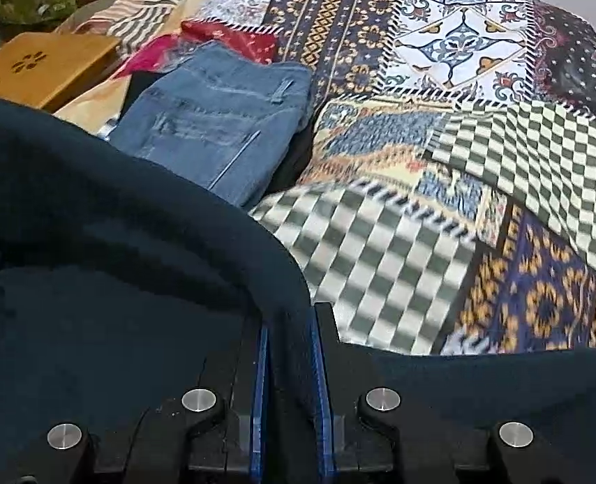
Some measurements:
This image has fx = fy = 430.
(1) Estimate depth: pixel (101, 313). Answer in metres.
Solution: 0.144 m
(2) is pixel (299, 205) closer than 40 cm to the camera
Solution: yes
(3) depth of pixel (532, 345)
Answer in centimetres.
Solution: 27.8 cm
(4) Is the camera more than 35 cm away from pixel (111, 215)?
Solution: no
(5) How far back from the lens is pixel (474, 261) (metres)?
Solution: 0.286 m
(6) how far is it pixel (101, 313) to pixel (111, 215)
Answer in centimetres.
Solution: 3.8 cm
